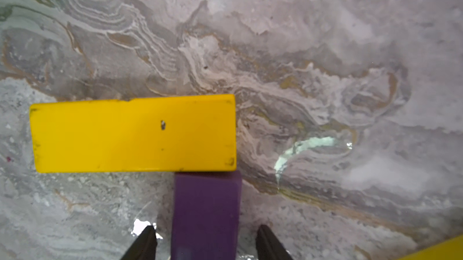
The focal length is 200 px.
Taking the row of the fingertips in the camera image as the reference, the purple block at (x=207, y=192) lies above it.
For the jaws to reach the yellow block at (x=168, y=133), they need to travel 0.02 m to the left, 0.05 m up and 0.01 m forward.
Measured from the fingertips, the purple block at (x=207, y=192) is 0.03 m away.
